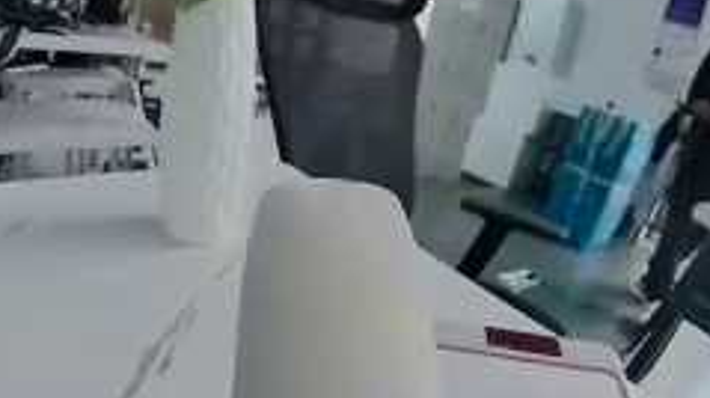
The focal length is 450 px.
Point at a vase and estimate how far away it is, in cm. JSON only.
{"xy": [206, 135], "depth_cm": 30.9}
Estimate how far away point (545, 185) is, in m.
3.544
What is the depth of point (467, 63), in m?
3.732
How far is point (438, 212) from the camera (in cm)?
308.9
